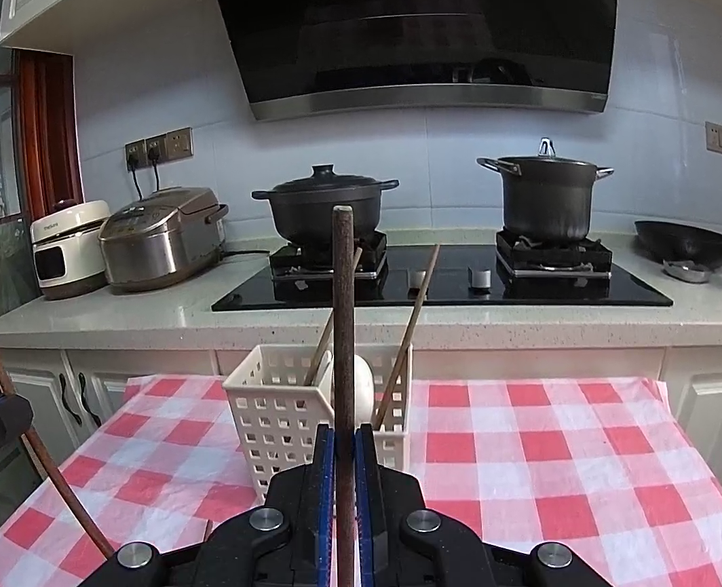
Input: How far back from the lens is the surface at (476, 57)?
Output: I'd estimate 84.2 cm.
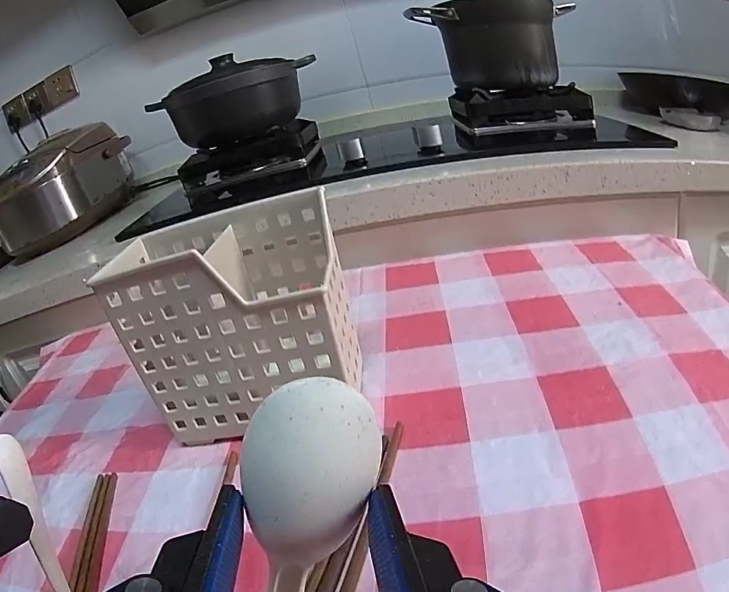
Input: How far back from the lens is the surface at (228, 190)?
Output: I'd estimate 69.3 cm.
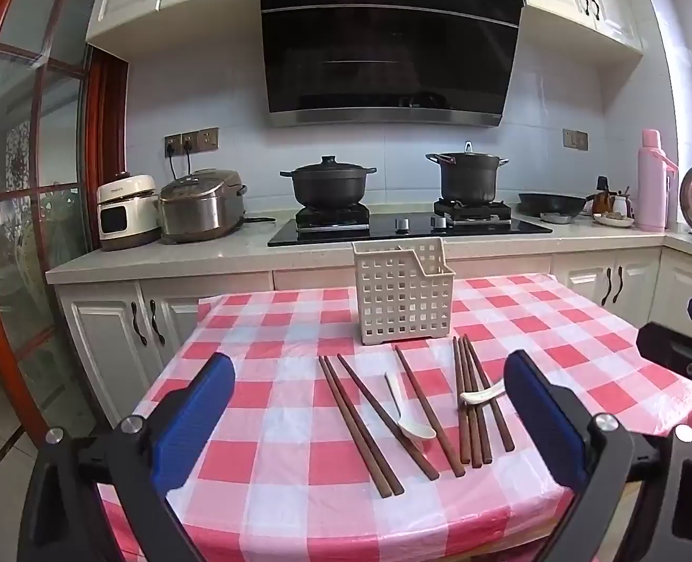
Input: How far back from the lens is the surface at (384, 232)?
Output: I'd estimate 86.3 cm.
